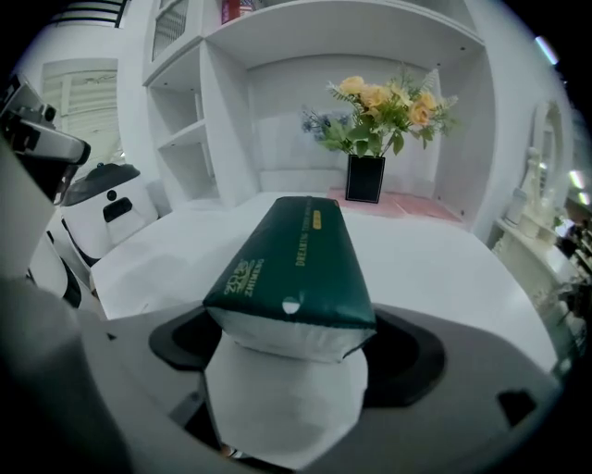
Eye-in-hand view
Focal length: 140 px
viewer distance to the point at (274,282):
9.3 centimetres
which nearer the point at (329,252) vs the point at (421,232):
the point at (329,252)
estimated depth of the point at (252,274):
9.7 centimetres
